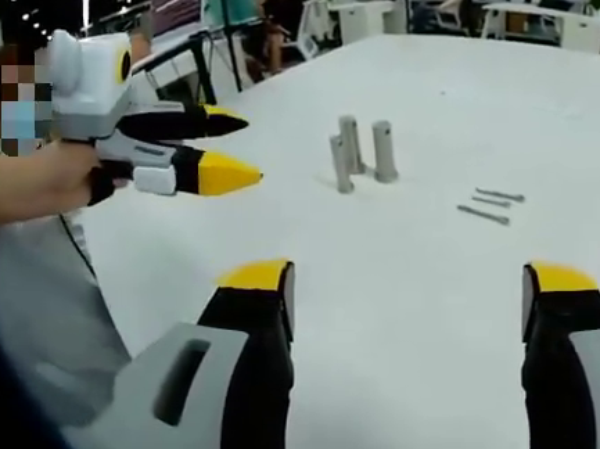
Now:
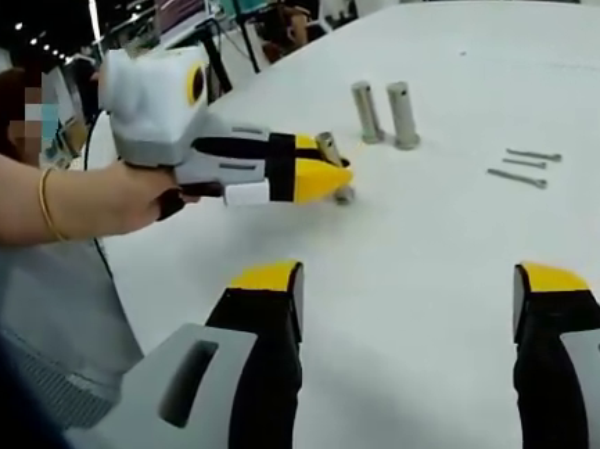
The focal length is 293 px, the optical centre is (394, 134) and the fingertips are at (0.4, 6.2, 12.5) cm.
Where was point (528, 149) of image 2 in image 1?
[495, 189]
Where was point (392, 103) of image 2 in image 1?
[376, 139]
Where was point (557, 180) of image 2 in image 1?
[520, 219]
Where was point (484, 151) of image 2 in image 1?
[456, 187]
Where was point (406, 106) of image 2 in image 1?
[388, 143]
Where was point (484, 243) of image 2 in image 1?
[451, 271]
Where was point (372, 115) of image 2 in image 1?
[356, 149]
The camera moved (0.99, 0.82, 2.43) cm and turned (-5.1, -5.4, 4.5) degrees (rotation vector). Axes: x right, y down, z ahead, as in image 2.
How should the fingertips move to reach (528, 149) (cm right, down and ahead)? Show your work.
In image 1: (495, 189)
Lens distortion: small
Corrected for the turn = (495, 189) rotated by (5.1, 5.4, -4.5) degrees = (529, 155)
Shift in y = 155 - 149 = 6 px, too small to triangulate
Depth ~ 25.2 cm
Right of the camera ~ 12.4 cm
Down from the camera ~ 1.3 cm
Offset = (right, down, depth) - fingertips = (12.4, 1.3, 25.2) - (0.4, 6.2, 12.5) = (12.0, -4.9, 12.7) cm
Between the fingers? no
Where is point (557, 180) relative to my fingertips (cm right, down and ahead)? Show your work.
In image 1: (520, 219)
Lens distortion: too large to triangulate
Depth ~ 21.2 cm
Right of the camera ~ 13.4 cm
Down from the camera ~ 3.8 cm
Offset = (right, down, depth) - fingertips = (13.4, 3.8, 21.2) - (0.4, 6.2, 12.5) = (13.0, -2.4, 8.7) cm
Between the fingers? no
